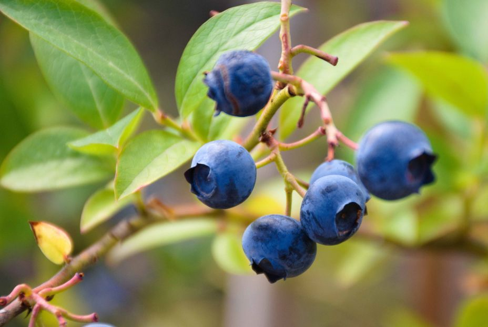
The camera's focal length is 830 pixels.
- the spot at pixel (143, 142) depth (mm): 157
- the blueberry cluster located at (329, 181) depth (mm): 146
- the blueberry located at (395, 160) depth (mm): 154
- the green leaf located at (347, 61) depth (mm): 185
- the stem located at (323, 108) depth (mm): 142
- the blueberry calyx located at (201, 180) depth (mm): 147
